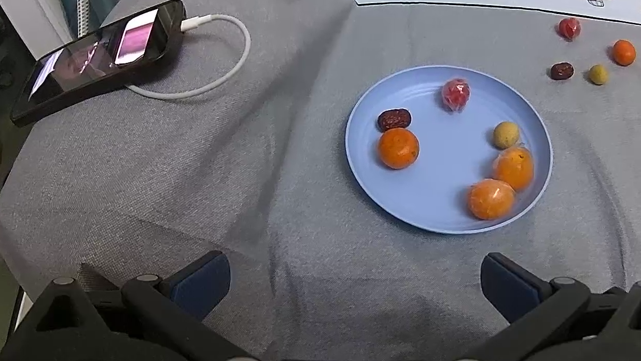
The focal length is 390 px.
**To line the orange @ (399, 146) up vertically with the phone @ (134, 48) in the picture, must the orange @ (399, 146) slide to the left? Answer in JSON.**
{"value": "yes"}

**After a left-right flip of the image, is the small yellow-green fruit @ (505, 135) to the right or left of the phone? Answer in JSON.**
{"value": "left"}

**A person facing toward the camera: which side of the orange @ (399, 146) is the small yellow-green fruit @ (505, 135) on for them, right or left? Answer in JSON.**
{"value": "left"}

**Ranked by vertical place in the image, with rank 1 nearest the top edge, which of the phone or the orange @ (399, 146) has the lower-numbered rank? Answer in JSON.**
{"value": "the phone"}

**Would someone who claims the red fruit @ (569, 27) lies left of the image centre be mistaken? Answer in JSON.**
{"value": "yes"}

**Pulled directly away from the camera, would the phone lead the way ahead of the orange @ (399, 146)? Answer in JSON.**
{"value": "no"}

